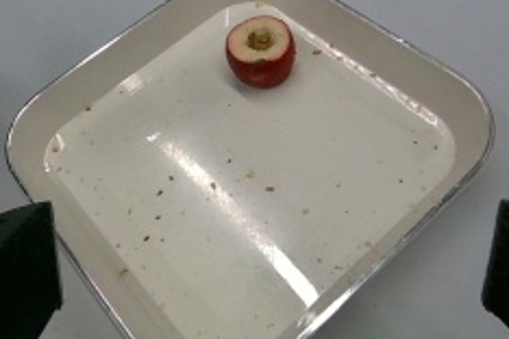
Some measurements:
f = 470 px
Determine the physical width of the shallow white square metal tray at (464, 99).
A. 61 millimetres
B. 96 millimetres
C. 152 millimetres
C. 152 millimetres
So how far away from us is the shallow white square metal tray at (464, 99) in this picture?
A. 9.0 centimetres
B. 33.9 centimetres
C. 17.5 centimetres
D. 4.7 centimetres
C. 17.5 centimetres
